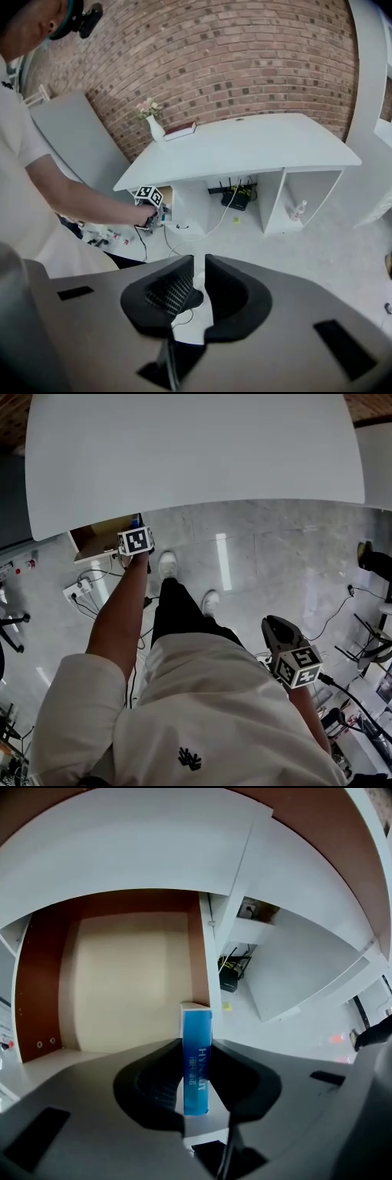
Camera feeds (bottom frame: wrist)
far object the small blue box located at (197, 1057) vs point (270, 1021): Point (270, 1021)
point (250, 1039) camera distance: 71.1 cm
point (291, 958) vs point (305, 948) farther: Point (291, 958)
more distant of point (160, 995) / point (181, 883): Point (160, 995)
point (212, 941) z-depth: 12.6 cm
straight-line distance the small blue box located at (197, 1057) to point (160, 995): 13.7 cm
